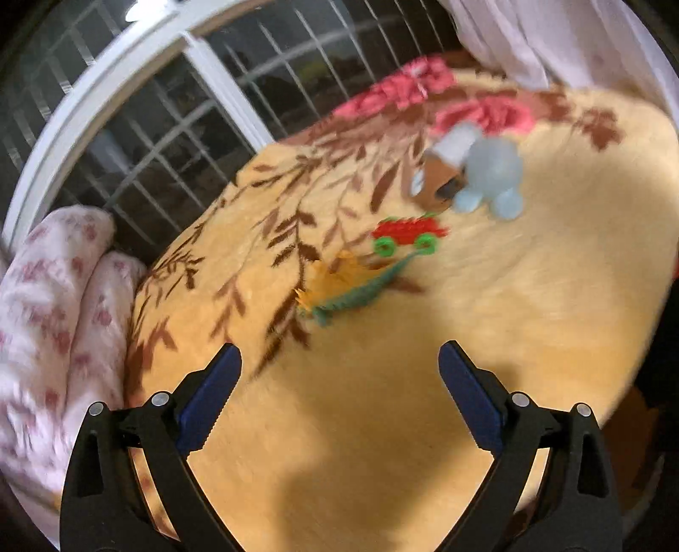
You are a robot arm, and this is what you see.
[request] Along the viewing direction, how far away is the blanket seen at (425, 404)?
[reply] 13.1cm
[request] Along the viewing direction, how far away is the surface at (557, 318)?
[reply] 11.6cm
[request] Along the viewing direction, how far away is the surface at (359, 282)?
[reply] 20.2cm
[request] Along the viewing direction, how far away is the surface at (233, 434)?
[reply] 17.0cm
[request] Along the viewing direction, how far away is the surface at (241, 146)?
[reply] 63.4cm
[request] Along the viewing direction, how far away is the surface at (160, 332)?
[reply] 32.0cm
